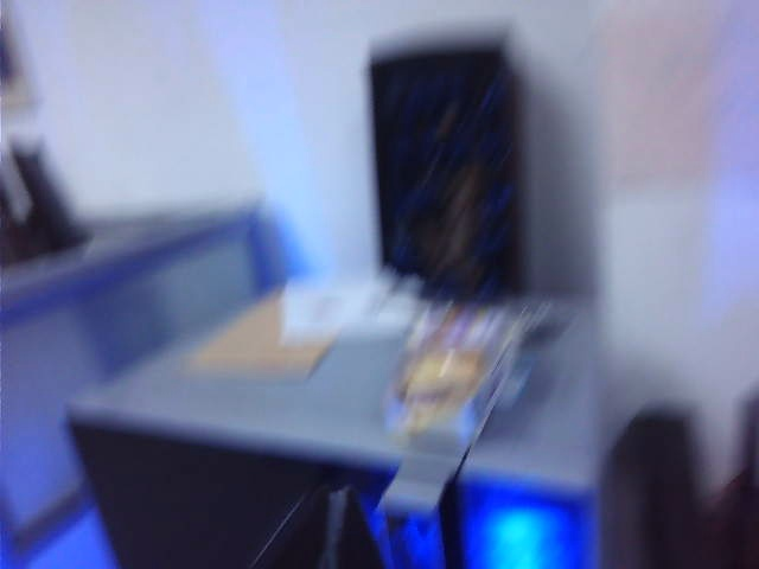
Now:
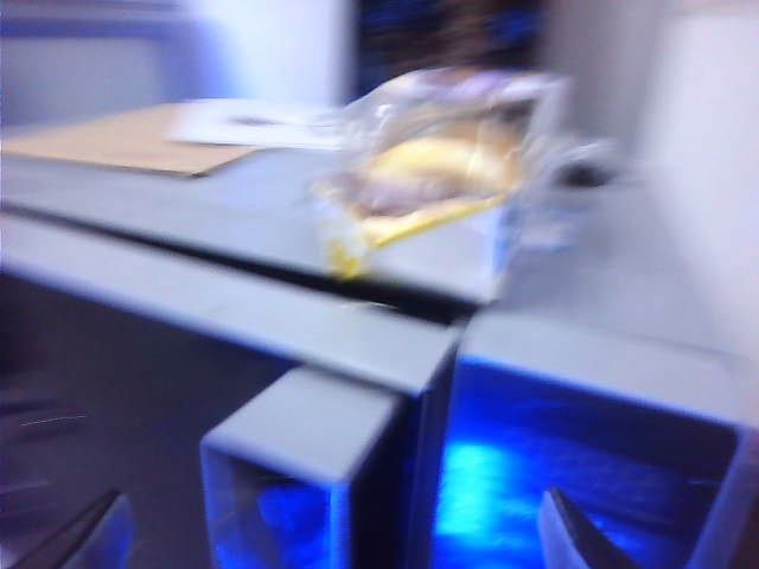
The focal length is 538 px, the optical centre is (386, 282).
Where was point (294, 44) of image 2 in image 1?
[338, 221]
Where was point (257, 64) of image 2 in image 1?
[312, 238]
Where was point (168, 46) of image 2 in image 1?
[248, 240]
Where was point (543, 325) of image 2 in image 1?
[506, 446]
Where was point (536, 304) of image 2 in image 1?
[504, 433]
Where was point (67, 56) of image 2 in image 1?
[187, 270]
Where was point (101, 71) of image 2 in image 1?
[208, 273]
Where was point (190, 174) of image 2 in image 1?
[305, 368]
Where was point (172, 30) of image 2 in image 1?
[249, 228]
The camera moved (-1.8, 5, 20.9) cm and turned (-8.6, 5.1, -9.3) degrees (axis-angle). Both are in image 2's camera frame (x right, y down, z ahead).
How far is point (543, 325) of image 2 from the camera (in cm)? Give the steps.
In image 1: (506, 446)
Lens distortion: small
With the camera's turn undone = (506, 446) rotated by (8.6, -5.1, 9.3) degrees = (433, 372)
Disparity in x = 433 - 543 = -110 px
Pixels from centre = 433 - 386 = 47 px
Depth = (focal length * move right - pixels from centre * move ahead) / disparity = (538 * (-1.8) - 47 * 20.9) / (-110) = (-968.4 - 982.3) / (-110) = -1950.7 / (-110) = 17.7 cm
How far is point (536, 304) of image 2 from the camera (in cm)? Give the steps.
In image 1: (504, 433)
Lens distortion: small
With the camera's turn undone = (504, 433) rotated by (8.6, -5.1, 9.3) degrees = (434, 360)
Disparity in x = 434 - 536 = -102 px
Pixels from centre = 434 - 386 = 48 px
Depth = (focal length * move right - pixels from centre * move ahead) / disparity = (538 * (-1.8) - 48 * 20.9) / (-102) = (-968.4 - 1003.2) / (-102) = -1971.6 / (-102) = 19.3 cm
